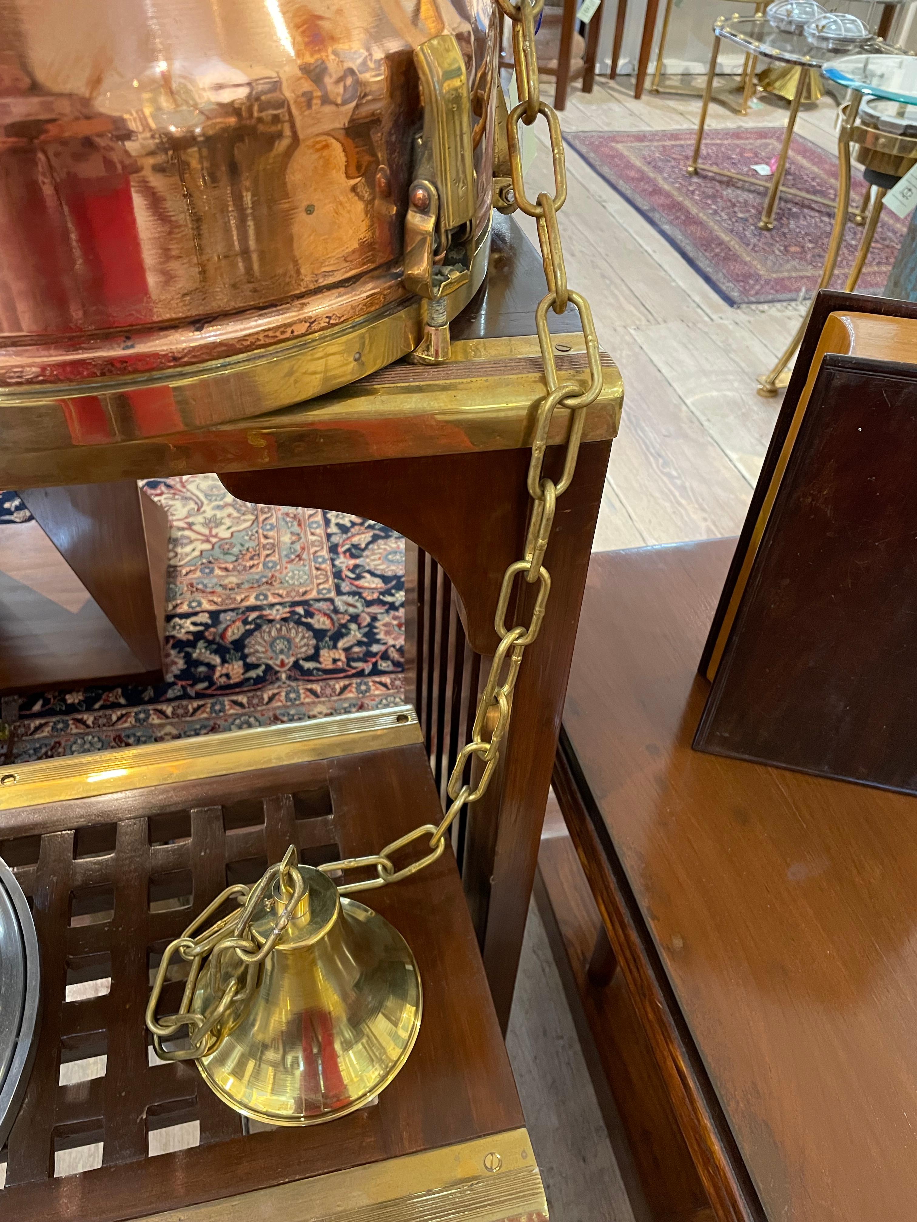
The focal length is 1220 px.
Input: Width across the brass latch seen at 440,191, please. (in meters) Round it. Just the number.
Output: 0.03
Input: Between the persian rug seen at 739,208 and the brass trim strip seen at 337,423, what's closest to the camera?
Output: brass trim strip
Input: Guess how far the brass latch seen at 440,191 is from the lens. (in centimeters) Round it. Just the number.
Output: 53
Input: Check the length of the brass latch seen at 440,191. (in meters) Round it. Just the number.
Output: 0.14
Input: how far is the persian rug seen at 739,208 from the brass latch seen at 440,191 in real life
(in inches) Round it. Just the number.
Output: 75
